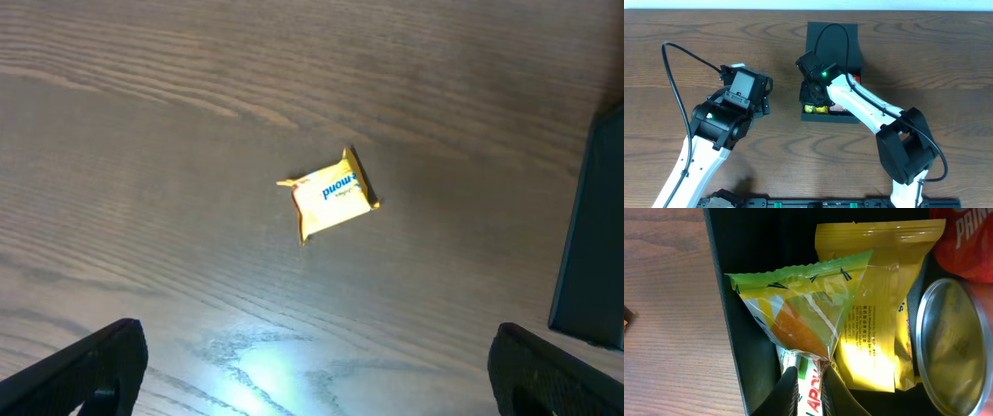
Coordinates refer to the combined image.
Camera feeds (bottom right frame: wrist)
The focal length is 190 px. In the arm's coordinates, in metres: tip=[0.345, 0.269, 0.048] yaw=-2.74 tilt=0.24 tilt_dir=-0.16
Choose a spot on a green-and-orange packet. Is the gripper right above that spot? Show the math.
Green-and-orange packet: at (803, 307)
Going straight down, the gripper lands at: (806, 380)
Error right in the image: about 0.001 m
Error up in the image: about 0.041 m
Image right, in the arm's axes = (cos(yaw), sin(yaw)) = (cos(-2.74), sin(-2.74)) = (-0.920, -0.391)
Image up, in the arm's axes = (-sin(yaw), cos(yaw)) = (0.391, -0.920)
Move = error right * image right + error up * image up = 0.001 * (-0.920, -0.391) + 0.041 * (0.391, -0.920) = (0.015, -0.038) m
Target = tip + move = (0.345, 0.269) + (0.015, -0.038) = (0.360, 0.231) m
Length of the move = sqrt(0.015^2 + (-0.038)^2) = 0.041 m
Lined up (within 0.02 m)? 0.041 >= 0.02, so no
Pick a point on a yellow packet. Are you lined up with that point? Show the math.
Yellow packet: at (877, 307)
Going straight down, the gripper lands at: (806, 380)
Error right in the image: about 0.034 m
Error up in the image: about 0.032 m
Image right, in the arm's axes = (cos(yaw), sin(yaw)) = (cos(-2.74), sin(-2.74)) = (-0.920, -0.391)
Image up, in the arm's axes = (-sin(yaw), cos(yaw)) = (0.391, -0.920)
Move = error right * image right + error up * image up = 0.034 * (-0.920, -0.391) + 0.032 * (0.391, -0.920) = (-0.019, -0.043) m
Target = tip + move = (0.345, 0.269) + (-0.019, -0.043) = (0.326, 0.226) m
Length of the move = sqrt((-0.019)^2 + (-0.043)^2) = 0.047 m
Lined up (within 0.02 m)? 0.047 >= 0.02, so no
